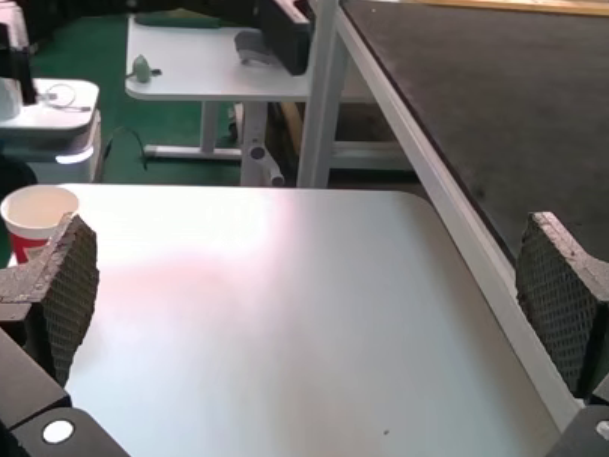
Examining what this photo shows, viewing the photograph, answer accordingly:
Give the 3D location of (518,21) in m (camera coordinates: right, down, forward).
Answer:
(0.326, -0.318, 1.010)

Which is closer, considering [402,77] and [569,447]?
[569,447]

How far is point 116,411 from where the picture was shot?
61.0 cm

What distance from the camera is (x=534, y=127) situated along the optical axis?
696 millimetres

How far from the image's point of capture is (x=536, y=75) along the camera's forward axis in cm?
82.6

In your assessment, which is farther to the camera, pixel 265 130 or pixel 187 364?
pixel 265 130

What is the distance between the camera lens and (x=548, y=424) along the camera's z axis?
2.097 feet

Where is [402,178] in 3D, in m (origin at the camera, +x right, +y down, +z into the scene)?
(0.185, -0.098, 1.270)

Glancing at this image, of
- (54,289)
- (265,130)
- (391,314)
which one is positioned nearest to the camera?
(54,289)

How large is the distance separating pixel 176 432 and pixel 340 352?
0.19 m

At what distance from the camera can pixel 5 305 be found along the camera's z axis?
0.357ft

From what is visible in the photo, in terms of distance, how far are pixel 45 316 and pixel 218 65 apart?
1.42 meters

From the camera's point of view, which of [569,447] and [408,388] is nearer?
[569,447]

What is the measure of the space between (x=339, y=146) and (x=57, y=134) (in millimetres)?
1191

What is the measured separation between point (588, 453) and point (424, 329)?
0.66 metres

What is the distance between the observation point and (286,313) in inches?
29.08

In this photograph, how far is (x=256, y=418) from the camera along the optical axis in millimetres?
619

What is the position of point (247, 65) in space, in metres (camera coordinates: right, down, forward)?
(-0.132, -0.373, 1.476)

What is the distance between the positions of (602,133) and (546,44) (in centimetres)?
27.8

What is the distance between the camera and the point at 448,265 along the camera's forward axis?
2.700 feet

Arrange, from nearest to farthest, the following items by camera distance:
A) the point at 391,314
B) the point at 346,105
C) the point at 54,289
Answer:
the point at 54,289 → the point at 391,314 → the point at 346,105

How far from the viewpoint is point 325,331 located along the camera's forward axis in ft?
2.36

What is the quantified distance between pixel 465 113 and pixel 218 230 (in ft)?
1.12
